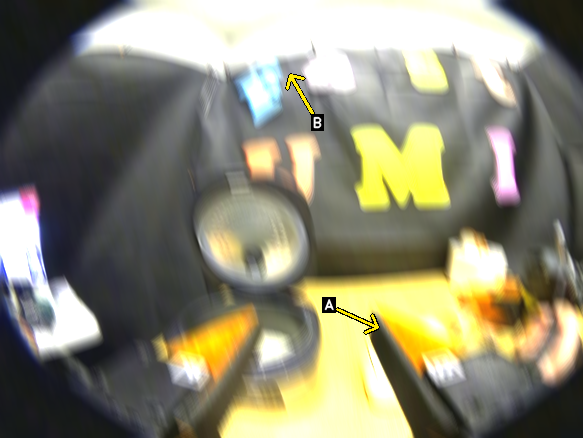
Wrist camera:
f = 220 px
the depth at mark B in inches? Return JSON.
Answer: {"result_in": 32.7}
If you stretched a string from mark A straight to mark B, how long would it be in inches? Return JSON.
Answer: {"result_in": 44.5}
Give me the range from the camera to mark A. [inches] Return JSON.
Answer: {"result_in": 4.4}
